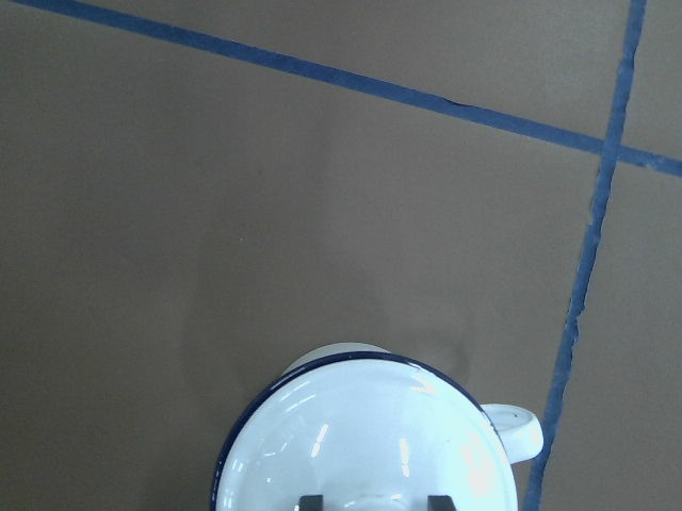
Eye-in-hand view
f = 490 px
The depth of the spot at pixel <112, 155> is 282 mm.
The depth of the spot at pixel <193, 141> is 284 mm.
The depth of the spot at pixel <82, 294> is 276 mm.
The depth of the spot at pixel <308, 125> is 287 mm.
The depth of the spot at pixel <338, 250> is 284 mm.
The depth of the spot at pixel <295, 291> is 282 mm.
